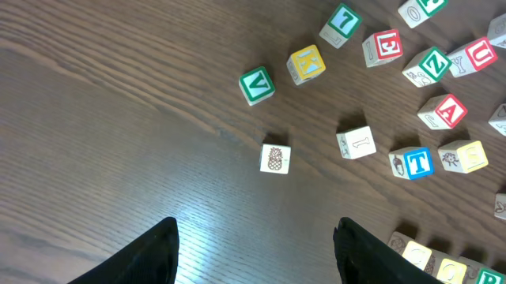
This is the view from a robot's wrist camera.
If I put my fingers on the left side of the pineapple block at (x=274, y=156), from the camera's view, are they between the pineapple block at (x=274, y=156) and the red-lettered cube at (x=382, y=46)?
No

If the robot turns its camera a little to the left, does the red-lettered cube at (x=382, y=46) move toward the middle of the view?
No

